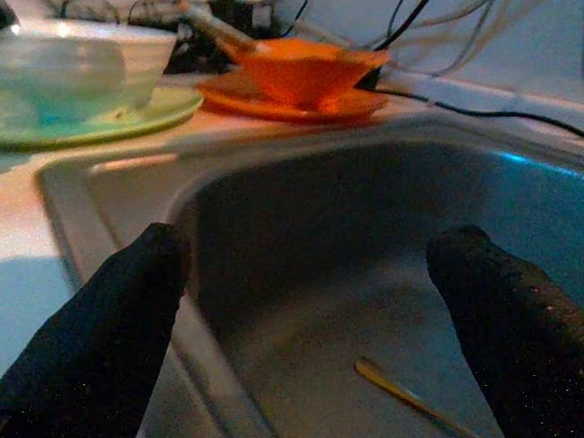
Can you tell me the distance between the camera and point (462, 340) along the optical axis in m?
0.088

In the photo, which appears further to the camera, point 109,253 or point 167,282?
point 109,253

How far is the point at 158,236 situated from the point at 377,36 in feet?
1.815

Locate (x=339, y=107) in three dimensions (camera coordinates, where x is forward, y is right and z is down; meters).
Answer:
(0.399, 0.056, -0.114)

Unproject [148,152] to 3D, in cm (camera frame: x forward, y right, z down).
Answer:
(24.5, -9.3, -4.0)

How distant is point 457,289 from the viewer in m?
0.089

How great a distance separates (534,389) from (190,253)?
0.257 feet

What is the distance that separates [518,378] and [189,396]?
7.4 cm

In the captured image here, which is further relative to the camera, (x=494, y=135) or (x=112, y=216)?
(x=494, y=135)

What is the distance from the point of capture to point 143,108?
0.326 meters

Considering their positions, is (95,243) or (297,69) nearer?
(95,243)

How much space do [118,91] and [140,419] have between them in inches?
10.39

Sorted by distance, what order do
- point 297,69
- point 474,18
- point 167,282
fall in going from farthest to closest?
point 474,18 → point 297,69 → point 167,282

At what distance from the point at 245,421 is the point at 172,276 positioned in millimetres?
39

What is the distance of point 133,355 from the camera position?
6.7cm

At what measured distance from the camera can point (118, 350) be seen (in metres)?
0.062

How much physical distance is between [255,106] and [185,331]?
0.297 metres

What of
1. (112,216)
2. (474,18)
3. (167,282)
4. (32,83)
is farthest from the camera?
(474,18)

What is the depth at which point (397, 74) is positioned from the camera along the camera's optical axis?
0.528 metres

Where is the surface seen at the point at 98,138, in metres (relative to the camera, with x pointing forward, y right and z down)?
(0.257, -0.133, -0.052)

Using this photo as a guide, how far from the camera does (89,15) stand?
27.32 inches

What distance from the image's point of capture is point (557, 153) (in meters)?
0.325

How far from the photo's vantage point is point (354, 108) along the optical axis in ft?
1.304
